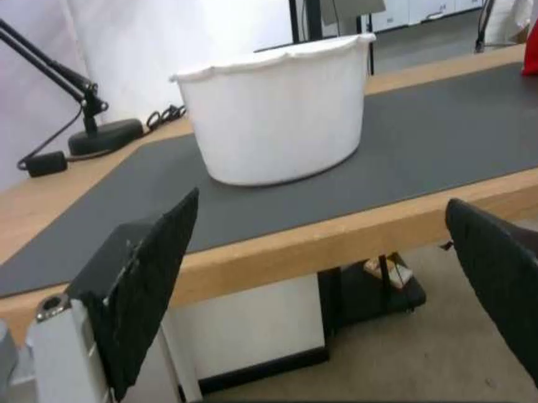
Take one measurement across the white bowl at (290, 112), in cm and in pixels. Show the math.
Real size: about 18.2 cm
Edge pixels: (195, 132), (363, 98)
Apparent size = sqrt((363 - 195)^2 + (132 - 98)^2) = 171 px
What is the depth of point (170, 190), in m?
0.35
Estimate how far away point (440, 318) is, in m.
1.24
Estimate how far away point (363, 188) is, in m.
0.28
